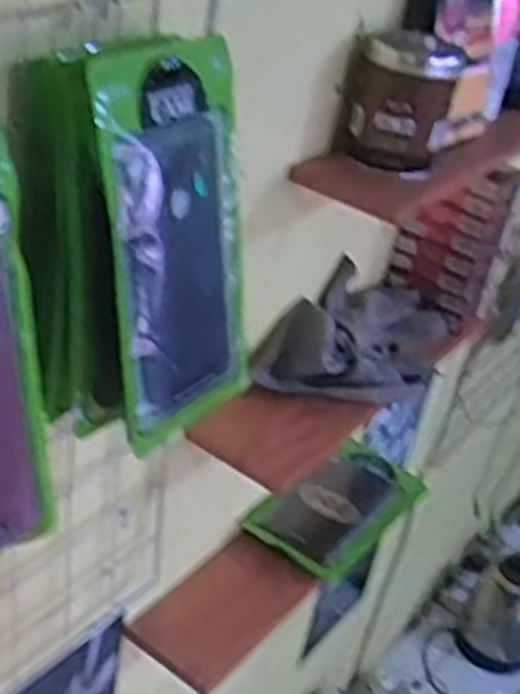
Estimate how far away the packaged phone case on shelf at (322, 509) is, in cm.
103.0
